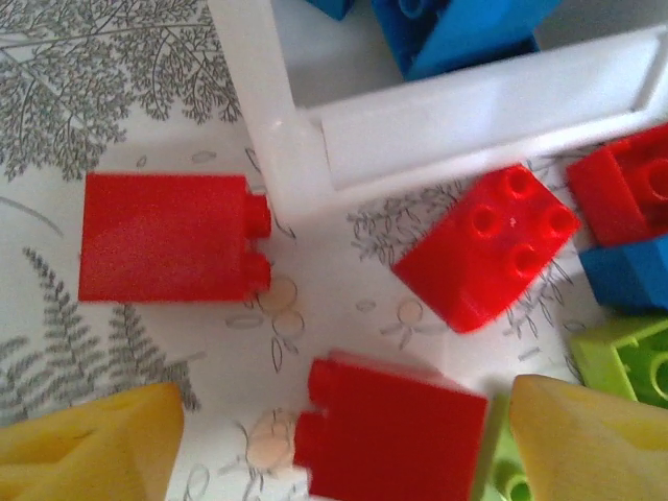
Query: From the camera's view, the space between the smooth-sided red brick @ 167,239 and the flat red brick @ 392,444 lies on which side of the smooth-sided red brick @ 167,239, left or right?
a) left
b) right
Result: b
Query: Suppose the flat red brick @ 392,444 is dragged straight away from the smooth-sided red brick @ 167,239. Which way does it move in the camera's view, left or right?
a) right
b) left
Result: a
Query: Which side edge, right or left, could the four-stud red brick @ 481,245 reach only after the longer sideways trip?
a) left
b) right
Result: a
